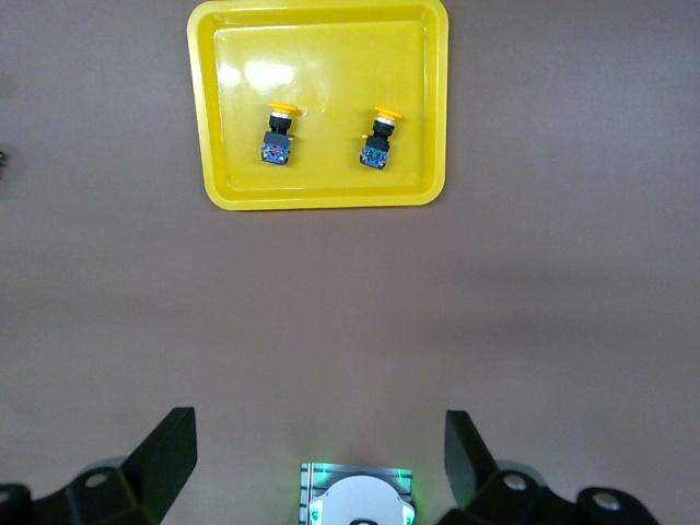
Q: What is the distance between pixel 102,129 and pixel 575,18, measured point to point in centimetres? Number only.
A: 66.2
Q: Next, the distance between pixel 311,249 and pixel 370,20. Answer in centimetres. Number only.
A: 32.4
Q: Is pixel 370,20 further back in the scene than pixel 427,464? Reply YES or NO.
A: NO
